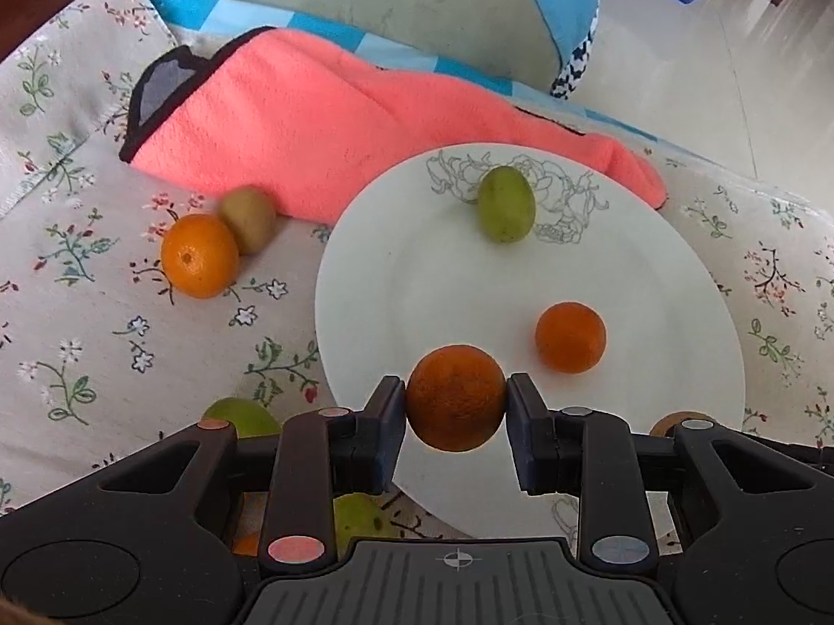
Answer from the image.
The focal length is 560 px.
Carrying the green fruit at pixel column 506, row 206 to the floral cloth at pixel column 33, row 346 means a horizontal move to the left in the frame.
from the camera's view, the floral cloth at pixel column 33, row 346 is, relative to the orange at pixel column 201, row 259, on the left.
Relative to the pink cloth at pixel column 300, row 118, the floral cloth at pixel column 33, row 346 is on the left in the image.
Vertical direction in the photo, the orange at pixel column 201, row 259 to the pink cloth at pixel column 300, row 118: up.
The answer for where the floral cloth at pixel column 33, row 346 is vertically in the image relative to the green fruit at pixel column 506, row 206 is down.
